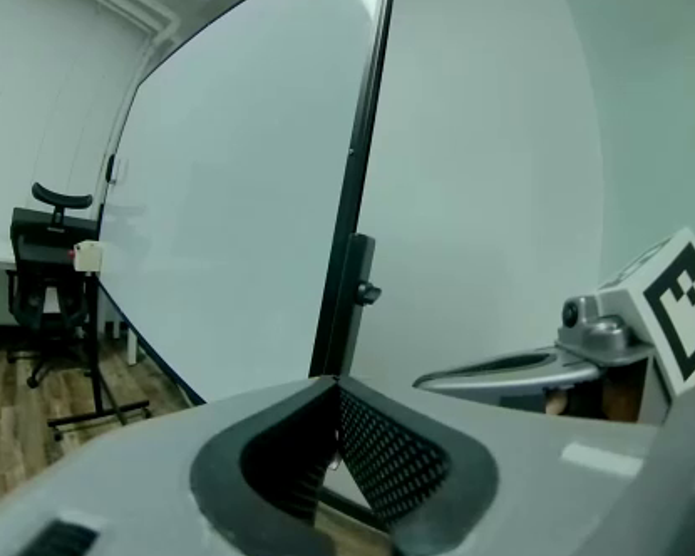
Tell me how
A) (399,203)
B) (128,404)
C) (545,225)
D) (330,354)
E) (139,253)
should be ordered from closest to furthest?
(330,354), (139,253), (545,225), (399,203), (128,404)

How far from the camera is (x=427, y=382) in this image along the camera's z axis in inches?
5.72

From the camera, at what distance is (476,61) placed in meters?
0.716

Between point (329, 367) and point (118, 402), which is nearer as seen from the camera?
point (329, 367)

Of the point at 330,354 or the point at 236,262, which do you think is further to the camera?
the point at 236,262

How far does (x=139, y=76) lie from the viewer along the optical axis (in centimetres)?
142.3

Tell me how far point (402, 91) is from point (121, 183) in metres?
1.132

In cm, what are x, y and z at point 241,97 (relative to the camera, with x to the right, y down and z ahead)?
(-20.4, -34.8, 39.7)

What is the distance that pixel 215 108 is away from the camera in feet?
1.425

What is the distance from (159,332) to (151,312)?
0.210 ft

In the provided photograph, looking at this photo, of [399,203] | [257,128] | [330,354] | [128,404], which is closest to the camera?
[330,354]

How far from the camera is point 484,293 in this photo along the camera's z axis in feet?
2.413

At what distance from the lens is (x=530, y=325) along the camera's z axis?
2.209 feet

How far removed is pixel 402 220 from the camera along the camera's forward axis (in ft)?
2.795

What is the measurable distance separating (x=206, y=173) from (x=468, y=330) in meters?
0.823

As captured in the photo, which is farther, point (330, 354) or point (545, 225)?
point (545, 225)

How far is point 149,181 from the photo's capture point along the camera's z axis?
0.554 m

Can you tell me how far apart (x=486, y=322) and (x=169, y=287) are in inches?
33.89

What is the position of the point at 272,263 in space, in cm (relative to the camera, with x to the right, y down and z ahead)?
(-10.3, -1.9, 33.5)

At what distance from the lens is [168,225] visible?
492mm

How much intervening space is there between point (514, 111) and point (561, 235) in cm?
44.8

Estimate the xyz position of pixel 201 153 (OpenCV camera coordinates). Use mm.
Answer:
(-305, -259, 444)

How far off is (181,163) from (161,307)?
13.29 inches
